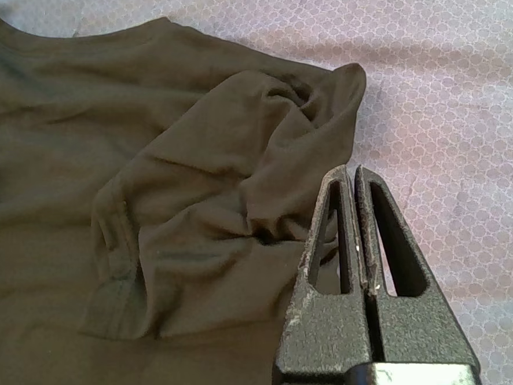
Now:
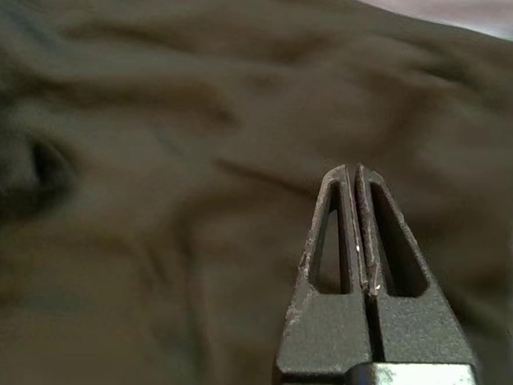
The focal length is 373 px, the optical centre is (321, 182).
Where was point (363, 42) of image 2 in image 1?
[239, 74]
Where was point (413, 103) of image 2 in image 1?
[267, 113]
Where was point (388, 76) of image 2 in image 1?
[252, 96]
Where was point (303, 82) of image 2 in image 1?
[200, 101]
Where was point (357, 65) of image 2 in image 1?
[234, 89]
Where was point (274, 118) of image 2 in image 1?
[181, 126]
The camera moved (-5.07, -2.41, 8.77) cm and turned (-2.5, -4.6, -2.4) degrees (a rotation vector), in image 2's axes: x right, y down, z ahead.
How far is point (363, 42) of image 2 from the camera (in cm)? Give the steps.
Same point in image 1: (239, 74)
Lens distortion: small
With the camera's turn undone = (239, 74) rotated by (2.5, 4.6, 2.4) degrees = (274, 55)
Shift in x = 274 − 363 = -89 px
Pixels from centre = 274 − 321 = -47 px
Depth = (focal length × move right − pixels from centre × move ahead) / shift = (373 × (-5.07) − (-47) × 8.77) / (-89) = (-1891.11 − (-412.19)) / (-89) = -1478.92 / (-89) = 16.6 cm
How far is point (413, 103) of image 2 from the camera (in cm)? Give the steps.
Same point in image 1: (267, 113)
Lens distortion: small
With the camera's turn undone = (267, 113) rotated by (2.5, 4.6, 2.4) degrees = (300, 95)
Shift in x = 300 − 413 = -113 px
Pixels from centre = 300 − 321 = -21 px
Depth = (focal length × move right − pixels from centre × move ahead) / shift = (373 × (-5.07) − (-21) × 8.77) / (-113) = (-1891.11 − (-184.17)) / (-113) = -1706.94 / (-113) = 15.1 cm
